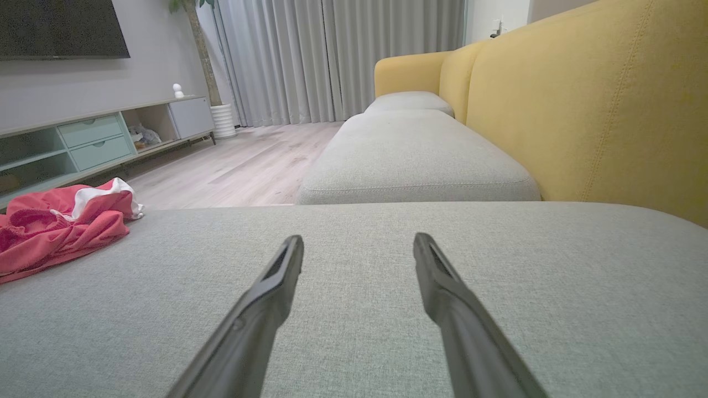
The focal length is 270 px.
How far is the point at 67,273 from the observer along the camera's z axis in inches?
12.56

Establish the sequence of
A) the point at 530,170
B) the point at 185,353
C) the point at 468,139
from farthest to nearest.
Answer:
the point at 468,139 > the point at 530,170 > the point at 185,353

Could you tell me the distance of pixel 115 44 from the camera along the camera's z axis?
6.705 feet

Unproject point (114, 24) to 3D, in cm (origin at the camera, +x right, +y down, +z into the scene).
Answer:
(-187.8, -154.4, 201.8)

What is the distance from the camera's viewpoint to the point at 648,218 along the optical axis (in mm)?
353

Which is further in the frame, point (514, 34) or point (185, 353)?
point (514, 34)

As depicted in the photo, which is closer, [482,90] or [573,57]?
[573,57]

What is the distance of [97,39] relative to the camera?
1.91 m

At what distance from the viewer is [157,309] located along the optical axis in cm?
24.9

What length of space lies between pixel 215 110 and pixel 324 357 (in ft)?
11.17

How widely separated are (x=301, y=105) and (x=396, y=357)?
12.472ft

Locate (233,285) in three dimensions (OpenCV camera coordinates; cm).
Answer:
(-11.9, 6.4, 26.8)

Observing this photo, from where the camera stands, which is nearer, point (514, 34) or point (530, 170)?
point (530, 170)

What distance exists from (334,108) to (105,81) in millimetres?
2271

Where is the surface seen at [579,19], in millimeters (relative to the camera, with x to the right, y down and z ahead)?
(454, -406, 521)

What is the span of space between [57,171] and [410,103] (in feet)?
7.68

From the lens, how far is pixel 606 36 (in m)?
0.43

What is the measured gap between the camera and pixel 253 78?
3.49m

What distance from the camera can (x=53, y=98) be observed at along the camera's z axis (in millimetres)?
1738

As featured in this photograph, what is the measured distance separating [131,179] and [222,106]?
137.6 cm

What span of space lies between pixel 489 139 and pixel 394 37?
272.4 centimetres

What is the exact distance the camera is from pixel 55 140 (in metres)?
1.55

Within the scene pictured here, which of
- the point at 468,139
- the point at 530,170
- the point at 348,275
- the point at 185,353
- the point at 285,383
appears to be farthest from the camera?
the point at 468,139
